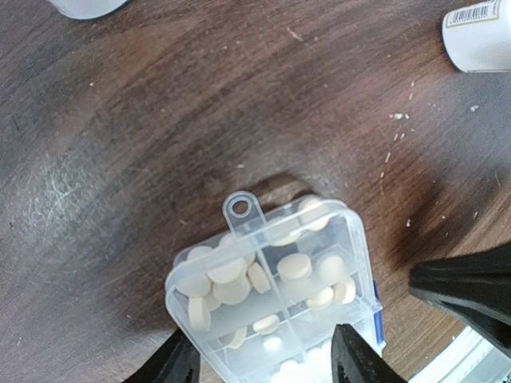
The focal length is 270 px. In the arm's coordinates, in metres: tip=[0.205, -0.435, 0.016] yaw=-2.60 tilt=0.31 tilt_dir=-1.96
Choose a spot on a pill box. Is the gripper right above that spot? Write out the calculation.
Pill box: at (261, 317)
Where the gripper would land: (263, 332)
Offset right in the picture: about -0.003 m
Offset up in the picture: about 0.013 m
Picture right, in the arm's axes = (cos(yaw), sin(yaw)) = (cos(-2.60), sin(-2.60)) = (-0.857, -0.516)
Picture up, in the arm's axes = (-sin(yaw), cos(yaw)) = (0.516, -0.857)
Move = offset right * picture right + offset up * picture up = -0.003 * (-0.857, -0.516) + 0.013 * (0.516, -0.857) = (0.009, -0.010) m
Target = tip + move = (0.205, -0.435) + (0.009, -0.010) = (0.214, -0.445) m
Length of the move = sqrt(0.009^2 + (-0.010)^2) = 0.013 m
Lined up (within 0.02 m)? 0.013 < 0.02, so yes
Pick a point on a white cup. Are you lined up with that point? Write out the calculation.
White cup: at (469, 24)
Where the gripper would land: (263, 332)
Offset right in the picture: about 0.089 m
Offset up in the picture: about 0.130 m
Picture right, in the arm's axes = (cos(yaw), sin(yaw)) = (cos(-2.60), sin(-2.60)) = (-0.857, -0.516)
Picture up, in the arm's axes = (-sin(yaw), cos(yaw)) = (0.516, -0.857)
Move = offset right * picture right + offset up * picture up = 0.089 * (-0.857, -0.516) + 0.130 * (0.516, -0.857) = (-0.009, -0.157) m
Target = tip + move = (0.205, -0.435) + (-0.009, -0.157) = (0.196, -0.592) m
Length of the move = sqrt((-0.009)^2 + (-0.157)^2) = 0.157 m
Lined up (within 0.02 m)? 0.157 >= 0.02, so no
